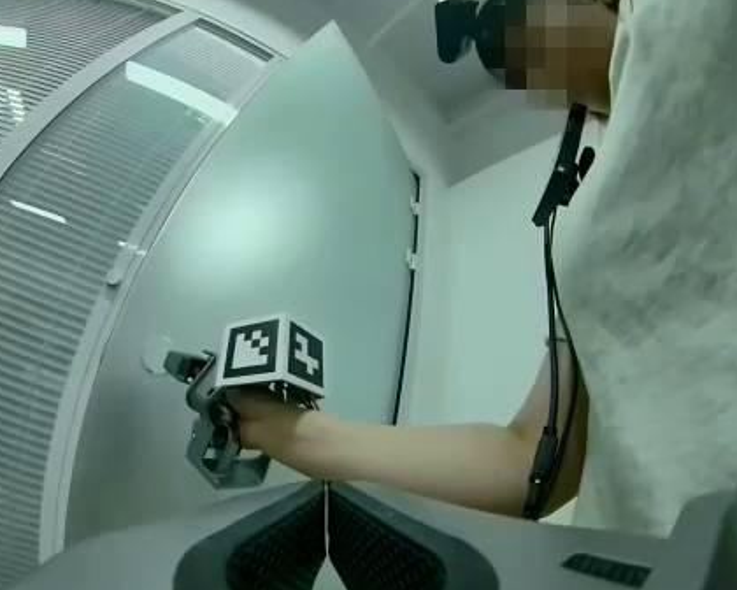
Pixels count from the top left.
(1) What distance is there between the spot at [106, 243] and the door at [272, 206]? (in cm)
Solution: 44.2 cm
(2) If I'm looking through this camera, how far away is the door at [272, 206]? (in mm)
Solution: 734 mm
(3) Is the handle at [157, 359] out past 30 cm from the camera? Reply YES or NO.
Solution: YES
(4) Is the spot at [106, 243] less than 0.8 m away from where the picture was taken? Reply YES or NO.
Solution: YES
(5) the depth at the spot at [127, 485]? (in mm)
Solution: 294 mm
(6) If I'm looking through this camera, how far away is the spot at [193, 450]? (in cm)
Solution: 19.3 cm
